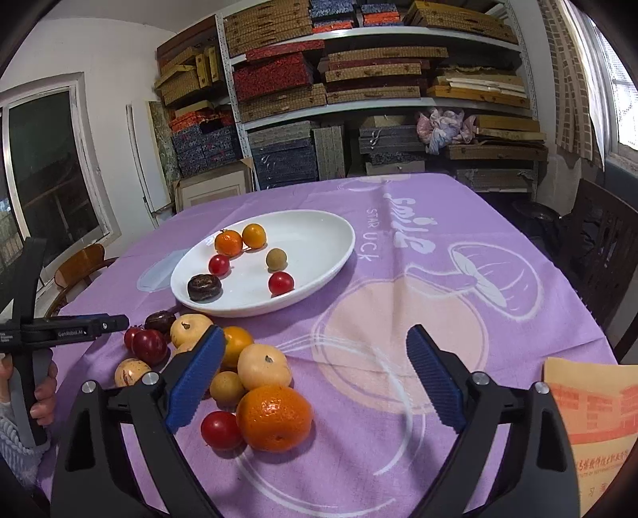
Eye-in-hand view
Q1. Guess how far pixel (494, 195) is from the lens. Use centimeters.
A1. 112.7 cm or so.

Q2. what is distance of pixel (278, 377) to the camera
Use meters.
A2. 0.157 m.

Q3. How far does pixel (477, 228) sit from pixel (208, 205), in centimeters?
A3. Looks like 79.0 cm.

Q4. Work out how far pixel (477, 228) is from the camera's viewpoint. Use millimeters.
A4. About 333 mm.

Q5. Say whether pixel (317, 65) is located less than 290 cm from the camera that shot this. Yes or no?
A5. Yes.

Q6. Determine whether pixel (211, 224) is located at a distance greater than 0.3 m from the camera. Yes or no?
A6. Yes.

